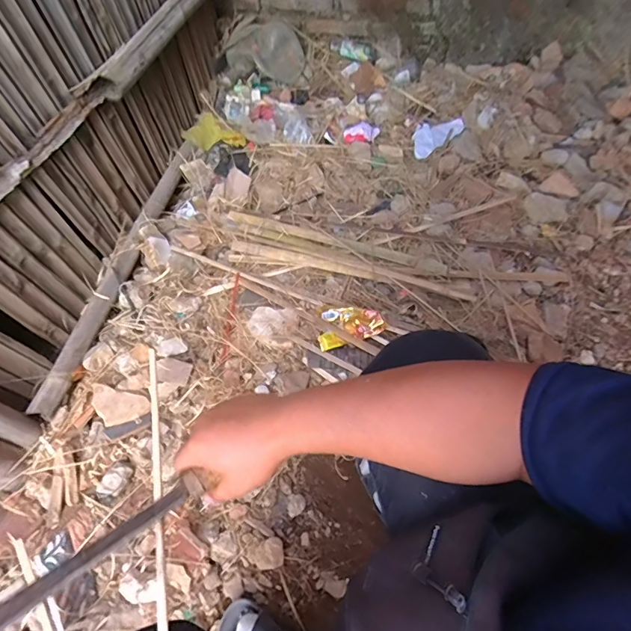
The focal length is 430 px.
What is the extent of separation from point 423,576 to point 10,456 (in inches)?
29.73

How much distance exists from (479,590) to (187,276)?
0.92 metres

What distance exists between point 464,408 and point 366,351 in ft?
1.83

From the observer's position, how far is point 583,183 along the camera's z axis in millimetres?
1077

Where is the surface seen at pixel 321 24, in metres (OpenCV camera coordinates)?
(0.019, -0.992, 1.448)

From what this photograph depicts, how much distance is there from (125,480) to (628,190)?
130.5 cm

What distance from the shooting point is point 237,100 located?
1.36 meters

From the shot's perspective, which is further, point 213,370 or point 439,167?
point 439,167

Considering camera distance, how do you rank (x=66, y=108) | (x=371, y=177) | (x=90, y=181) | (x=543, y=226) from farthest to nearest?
(x=371, y=177)
(x=543, y=226)
(x=90, y=181)
(x=66, y=108)

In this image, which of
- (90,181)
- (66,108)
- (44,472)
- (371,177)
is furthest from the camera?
(371,177)

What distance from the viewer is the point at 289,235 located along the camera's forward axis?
1042 millimetres

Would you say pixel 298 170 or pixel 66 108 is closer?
pixel 66 108

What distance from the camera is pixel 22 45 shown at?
75.1 cm

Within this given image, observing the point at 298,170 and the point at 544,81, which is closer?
the point at 298,170

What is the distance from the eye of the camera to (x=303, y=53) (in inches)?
57.56

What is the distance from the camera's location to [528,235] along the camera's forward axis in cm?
102.1

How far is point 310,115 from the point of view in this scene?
1.31 m

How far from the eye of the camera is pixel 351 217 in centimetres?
106.9

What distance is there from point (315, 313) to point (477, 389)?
0.62m

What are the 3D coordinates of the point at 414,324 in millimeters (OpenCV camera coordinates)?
(218, 21, 936)

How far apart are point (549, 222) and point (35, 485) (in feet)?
4.05

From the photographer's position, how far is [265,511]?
763mm

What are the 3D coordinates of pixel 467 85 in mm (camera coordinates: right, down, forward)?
(502, -758, 1402)
